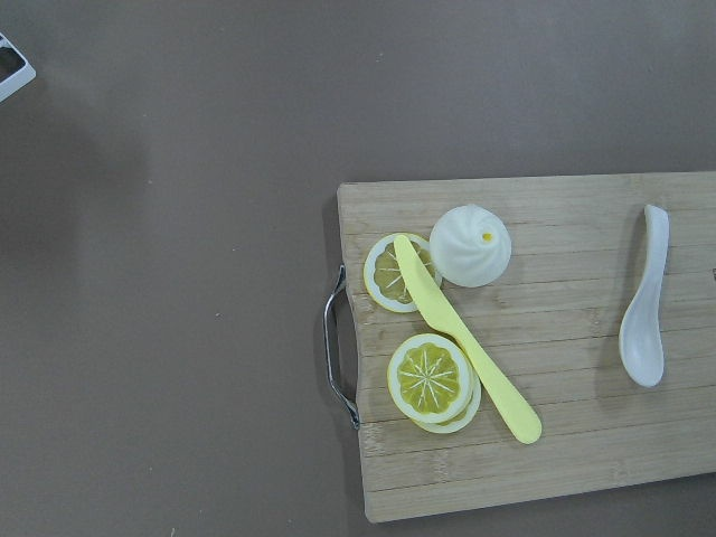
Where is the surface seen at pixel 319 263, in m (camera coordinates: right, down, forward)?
(-0.029, -0.006, 0.389)

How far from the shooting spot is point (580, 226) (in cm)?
41.3

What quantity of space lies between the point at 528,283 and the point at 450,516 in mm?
179

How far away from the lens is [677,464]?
0.387m

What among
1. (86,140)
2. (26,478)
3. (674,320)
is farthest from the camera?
(674,320)

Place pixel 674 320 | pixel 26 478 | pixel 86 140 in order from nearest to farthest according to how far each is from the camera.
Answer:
pixel 26 478 < pixel 86 140 < pixel 674 320

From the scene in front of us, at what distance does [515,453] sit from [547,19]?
0.372 meters

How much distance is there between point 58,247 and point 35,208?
0.033 meters

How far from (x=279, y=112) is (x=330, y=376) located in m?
0.207

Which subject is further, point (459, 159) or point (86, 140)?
point (459, 159)

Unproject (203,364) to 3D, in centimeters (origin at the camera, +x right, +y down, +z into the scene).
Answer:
(-10.8, 6.4, 36.2)

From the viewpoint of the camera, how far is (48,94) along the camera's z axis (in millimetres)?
382

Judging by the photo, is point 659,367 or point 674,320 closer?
point 659,367

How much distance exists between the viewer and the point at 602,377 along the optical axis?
39.1cm

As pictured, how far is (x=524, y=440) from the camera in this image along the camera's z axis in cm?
36.6

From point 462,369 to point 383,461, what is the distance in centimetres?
8.3

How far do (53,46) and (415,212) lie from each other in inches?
11.82

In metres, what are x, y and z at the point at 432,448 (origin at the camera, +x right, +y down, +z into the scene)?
(0.051, 0.122, 0.361)

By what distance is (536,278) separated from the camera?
0.398 metres

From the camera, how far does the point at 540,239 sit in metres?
0.405

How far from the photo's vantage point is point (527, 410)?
1.210ft

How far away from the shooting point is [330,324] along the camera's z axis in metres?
0.381
